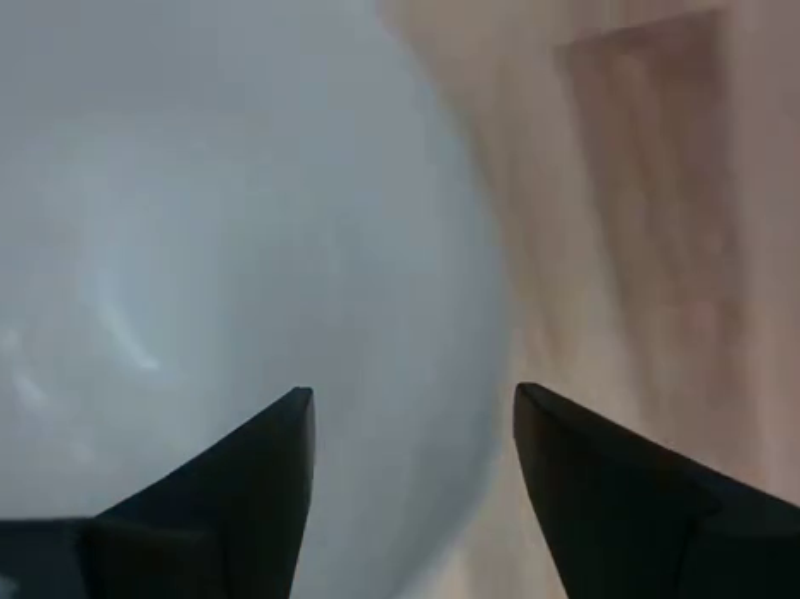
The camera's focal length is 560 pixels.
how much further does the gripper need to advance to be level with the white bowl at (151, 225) approx. 6.1 cm
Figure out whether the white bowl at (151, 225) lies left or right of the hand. left
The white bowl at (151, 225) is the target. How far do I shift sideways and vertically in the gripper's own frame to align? 7.0 cm left / 2.5 cm up
